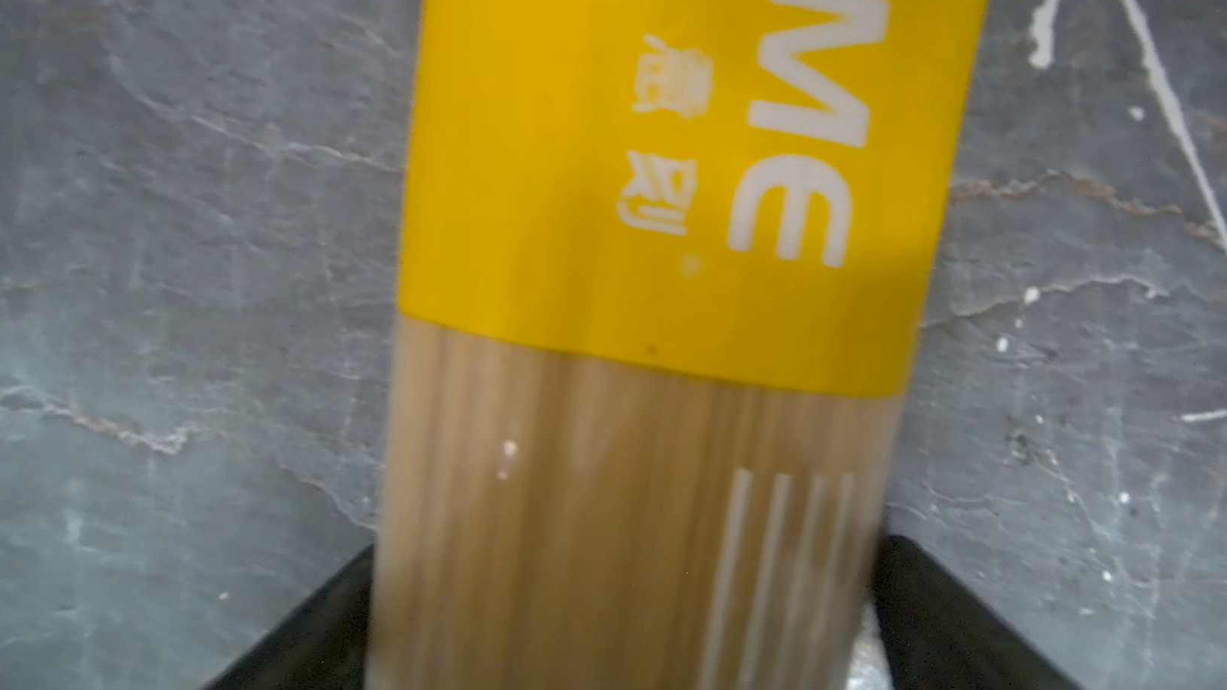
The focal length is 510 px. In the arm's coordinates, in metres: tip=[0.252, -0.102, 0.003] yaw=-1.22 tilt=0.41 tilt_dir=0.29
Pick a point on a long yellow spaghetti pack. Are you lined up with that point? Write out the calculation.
Long yellow spaghetti pack: pixel (659, 172)
Where the gripper would land: (639, 581)
Gap right in the image ≈ 0.002 m
Gap up in the image ≈ 0.066 m
Image right, in the arm's axes = (cos(yaw), sin(yaw)) = (cos(-1.22), sin(-1.22)) = (0.344, -0.939)
Image up, in the arm's axes = (-sin(yaw), cos(yaw)) = (0.939, 0.344)
Move = gap right × image right + gap up × image up = 0.002 × (0.344, -0.939) + 0.066 × (0.939, 0.344) = (0.063, 0.021) m
Goal = tip + move = (0.252, -0.102) + (0.063, 0.021) = (0.315, -0.081) m
Length of the move = √(0.063² + 0.021²) = 0.066 m
Lined up (within 0.02 m)? 0.066 ≥ 0.02, so no
